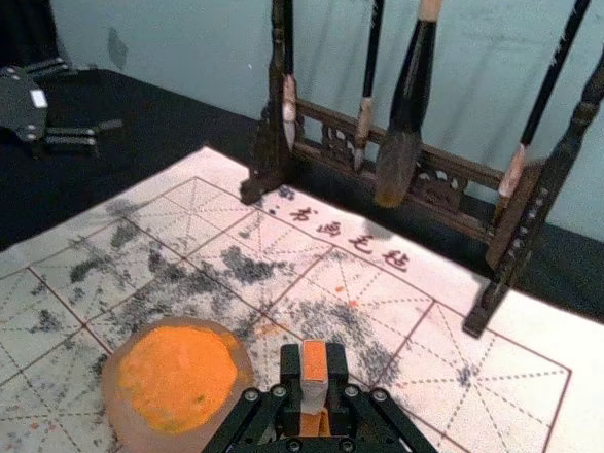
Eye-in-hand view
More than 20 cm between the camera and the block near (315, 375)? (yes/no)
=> No.
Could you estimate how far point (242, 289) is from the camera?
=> 34.1 cm.
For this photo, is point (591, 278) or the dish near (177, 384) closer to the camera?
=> The dish near (177, 384).
